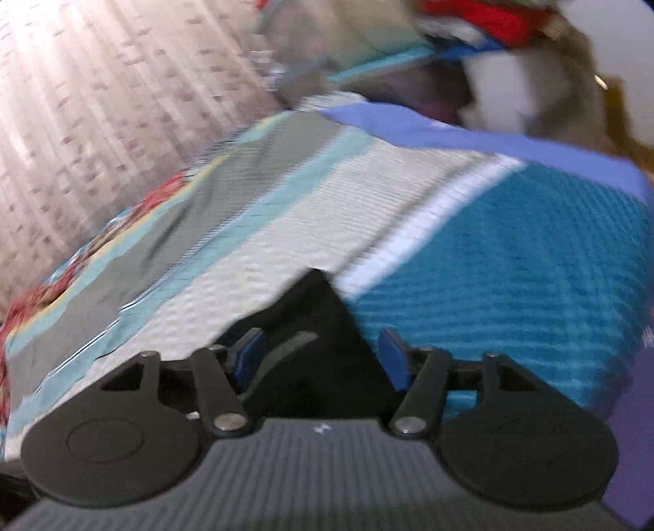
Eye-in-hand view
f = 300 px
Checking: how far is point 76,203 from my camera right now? 101.4 centimeters from the camera.
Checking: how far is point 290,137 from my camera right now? 49.9 centimeters from the camera.
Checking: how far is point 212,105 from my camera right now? 110.1 centimeters from the camera.
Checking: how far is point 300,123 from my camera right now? 51.0 centimeters from the camera.
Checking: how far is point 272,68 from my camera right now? 103.9 centimeters from the camera.
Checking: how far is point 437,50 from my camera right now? 34.6 centimeters from the camera.
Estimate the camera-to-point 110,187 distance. Its depth is about 107.4 centimeters.
